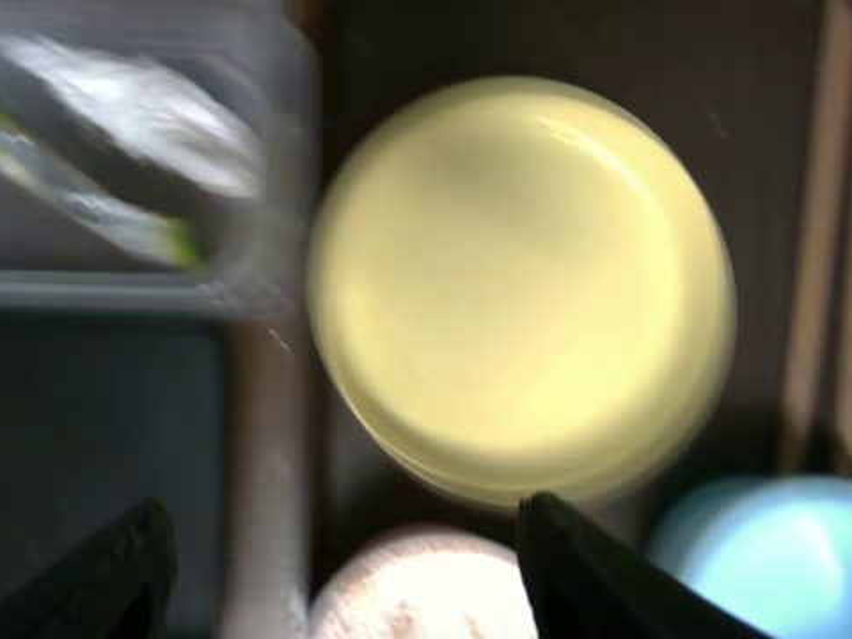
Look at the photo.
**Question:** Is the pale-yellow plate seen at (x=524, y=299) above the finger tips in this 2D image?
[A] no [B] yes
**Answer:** [B] yes

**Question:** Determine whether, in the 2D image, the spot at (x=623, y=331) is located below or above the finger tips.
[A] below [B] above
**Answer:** [B] above

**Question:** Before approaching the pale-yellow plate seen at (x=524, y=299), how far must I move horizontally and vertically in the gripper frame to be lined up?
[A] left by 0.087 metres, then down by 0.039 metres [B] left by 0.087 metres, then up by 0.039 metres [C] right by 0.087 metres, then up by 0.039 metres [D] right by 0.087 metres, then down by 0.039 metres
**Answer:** [D] right by 0.087 metres, then down by 0.039 metres

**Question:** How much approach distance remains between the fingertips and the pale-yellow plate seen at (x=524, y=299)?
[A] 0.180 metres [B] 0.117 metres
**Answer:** [A] 0.180 metres

